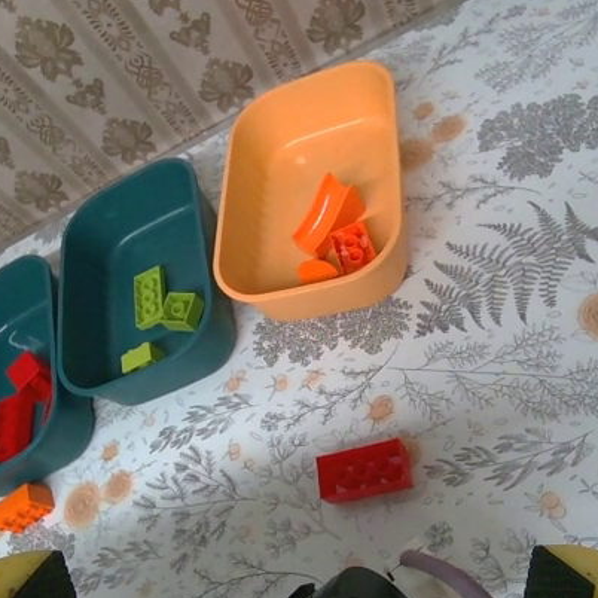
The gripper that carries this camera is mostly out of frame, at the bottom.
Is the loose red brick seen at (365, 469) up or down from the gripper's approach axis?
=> Down
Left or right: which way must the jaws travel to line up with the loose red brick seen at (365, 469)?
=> Right
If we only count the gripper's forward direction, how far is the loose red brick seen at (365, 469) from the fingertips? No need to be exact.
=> 11in
